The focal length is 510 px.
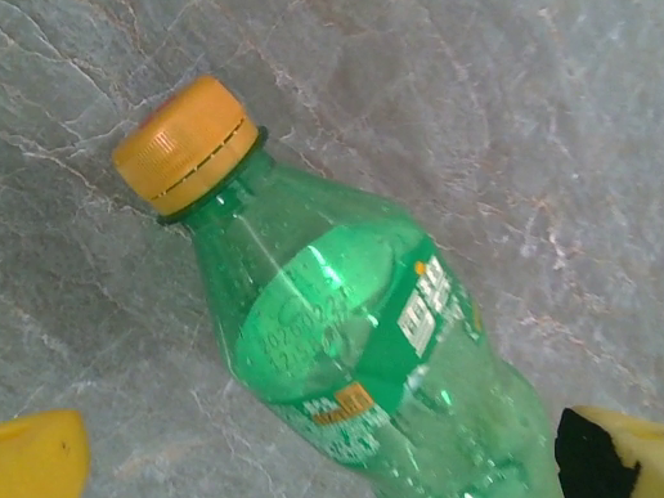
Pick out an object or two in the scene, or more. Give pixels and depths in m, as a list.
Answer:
- orange cap (189, 148): 0.097 m

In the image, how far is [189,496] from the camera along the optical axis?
0.15 meters

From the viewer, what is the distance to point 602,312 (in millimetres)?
264

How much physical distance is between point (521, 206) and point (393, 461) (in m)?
0.14

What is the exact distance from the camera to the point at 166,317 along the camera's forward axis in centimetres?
14.5

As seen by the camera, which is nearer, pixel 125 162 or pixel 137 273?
pixel 125 162

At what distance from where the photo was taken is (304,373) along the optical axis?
0.11 metres

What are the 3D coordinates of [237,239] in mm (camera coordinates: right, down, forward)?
(-20, -2, 108)

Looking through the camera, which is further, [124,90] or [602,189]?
[602,189]

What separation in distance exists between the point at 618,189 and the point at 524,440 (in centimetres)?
16.9

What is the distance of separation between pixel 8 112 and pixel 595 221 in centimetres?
24.7

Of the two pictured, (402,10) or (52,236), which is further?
(402,10)

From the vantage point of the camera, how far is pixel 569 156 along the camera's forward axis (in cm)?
23.5

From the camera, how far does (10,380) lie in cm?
12.5

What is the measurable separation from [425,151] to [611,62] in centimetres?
12.5

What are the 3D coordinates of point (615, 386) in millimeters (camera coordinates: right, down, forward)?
(154, 75, 279)

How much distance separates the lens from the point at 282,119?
157 mm

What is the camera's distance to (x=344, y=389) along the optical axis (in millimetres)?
109
